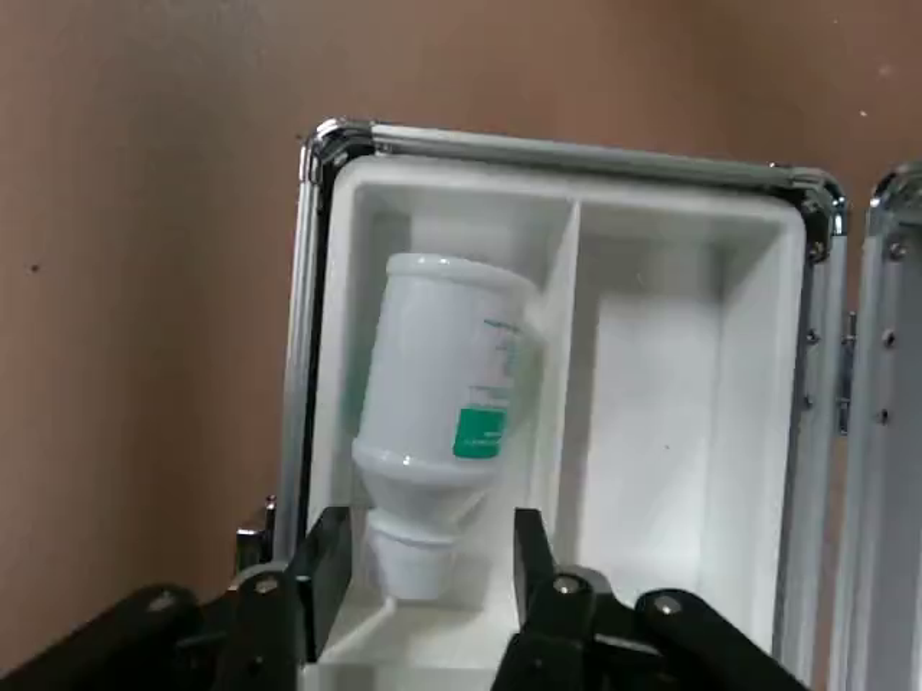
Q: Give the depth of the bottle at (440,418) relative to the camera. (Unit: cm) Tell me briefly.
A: Along the camera's viewing axis, the bottle at (440,418) is 15.5cm out.
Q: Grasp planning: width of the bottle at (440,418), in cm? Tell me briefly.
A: Width-wise, the bottle at (440,418) comes in at 4.1cm.
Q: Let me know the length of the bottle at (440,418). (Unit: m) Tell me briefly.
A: The real-world length of the bottle at (440,418) comes to approximately 0.102m.
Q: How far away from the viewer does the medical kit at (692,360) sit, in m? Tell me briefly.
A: The medical kit at (692,360) lies at roughly 0.201m from the camera.
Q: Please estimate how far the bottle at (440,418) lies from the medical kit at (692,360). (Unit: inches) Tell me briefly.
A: The distance separating the bottle at (440,418) and the medical kit at (692,360) is roughly 4.0in.
